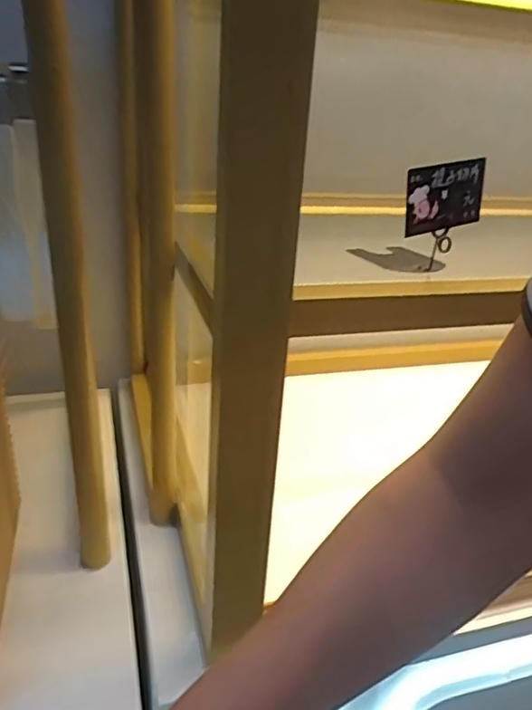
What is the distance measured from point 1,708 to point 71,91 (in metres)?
0.53

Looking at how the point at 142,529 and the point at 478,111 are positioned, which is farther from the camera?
the point at 478,111

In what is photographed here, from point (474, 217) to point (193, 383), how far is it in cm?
53.3

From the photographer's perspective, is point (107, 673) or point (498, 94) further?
point (498, 94)

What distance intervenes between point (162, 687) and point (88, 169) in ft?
1.79

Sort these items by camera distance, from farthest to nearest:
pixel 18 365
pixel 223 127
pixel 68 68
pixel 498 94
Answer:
pixel 498 94 → pixel 18 365 → pixel 68 68 → pixel 223 127

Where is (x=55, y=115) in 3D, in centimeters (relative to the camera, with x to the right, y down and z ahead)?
(-22.1, -25.2, 58.7)

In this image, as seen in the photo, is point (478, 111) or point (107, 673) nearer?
point (107, 673)

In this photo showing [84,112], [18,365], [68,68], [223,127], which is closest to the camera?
[223,127]

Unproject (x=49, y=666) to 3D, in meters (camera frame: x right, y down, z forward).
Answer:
(-0.175, 0.252, 0.451)

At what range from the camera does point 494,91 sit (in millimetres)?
1138

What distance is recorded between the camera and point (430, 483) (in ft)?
0.94

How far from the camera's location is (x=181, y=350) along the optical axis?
87.2cm

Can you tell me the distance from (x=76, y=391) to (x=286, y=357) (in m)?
0.23

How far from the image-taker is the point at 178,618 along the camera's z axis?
0.50 m

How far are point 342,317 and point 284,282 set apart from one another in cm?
6.4

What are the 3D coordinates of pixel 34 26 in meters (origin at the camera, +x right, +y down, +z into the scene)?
(-0.199, -0.283, 0.481)

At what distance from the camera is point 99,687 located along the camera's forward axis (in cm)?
43.9

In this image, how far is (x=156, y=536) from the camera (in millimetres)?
587

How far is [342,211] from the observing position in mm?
841

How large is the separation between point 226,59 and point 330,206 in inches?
23.64

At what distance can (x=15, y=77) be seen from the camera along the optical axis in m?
0.51

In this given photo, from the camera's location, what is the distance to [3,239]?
0.50 metres
